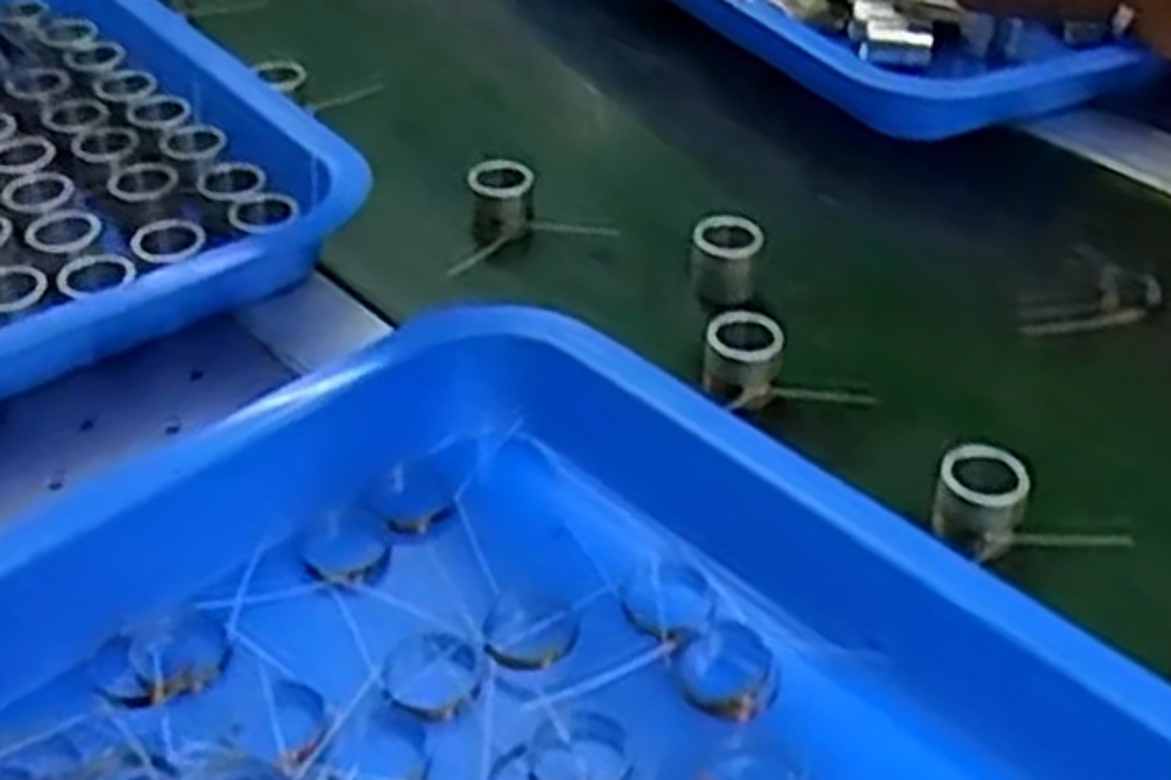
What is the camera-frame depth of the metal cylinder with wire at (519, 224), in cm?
58.6
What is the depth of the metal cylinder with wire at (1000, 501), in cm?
45.1
